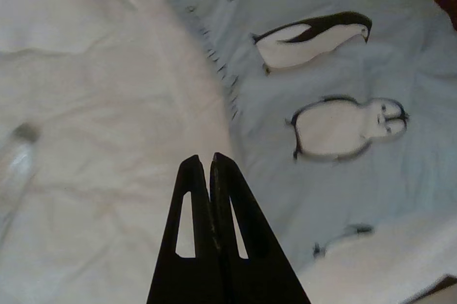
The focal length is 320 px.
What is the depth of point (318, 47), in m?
0.353
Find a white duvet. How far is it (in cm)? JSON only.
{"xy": [88, 67], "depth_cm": 58.4}
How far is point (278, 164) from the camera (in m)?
0.353
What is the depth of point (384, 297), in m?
0.414
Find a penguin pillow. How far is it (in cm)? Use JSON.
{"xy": [338, 124], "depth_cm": 33.4}
